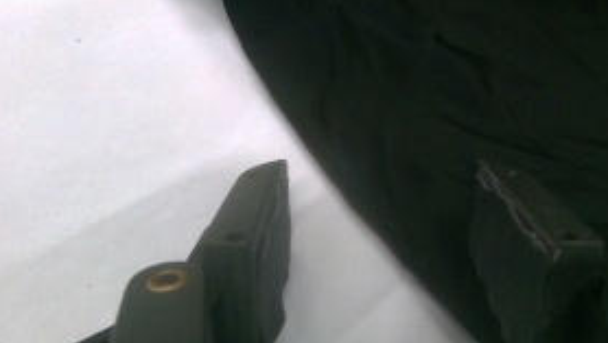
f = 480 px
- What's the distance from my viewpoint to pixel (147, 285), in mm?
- It's about 67 millimeters away.
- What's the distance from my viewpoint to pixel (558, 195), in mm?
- It's about 116 millimeters away.
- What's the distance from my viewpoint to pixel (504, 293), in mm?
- It's about 78 millimeters away.
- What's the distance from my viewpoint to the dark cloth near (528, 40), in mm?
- It's about 143 millimeters away.
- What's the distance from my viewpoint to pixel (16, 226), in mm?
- It's about 100 millimeters away.
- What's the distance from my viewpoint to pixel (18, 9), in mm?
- It's about 122 millimeters away.
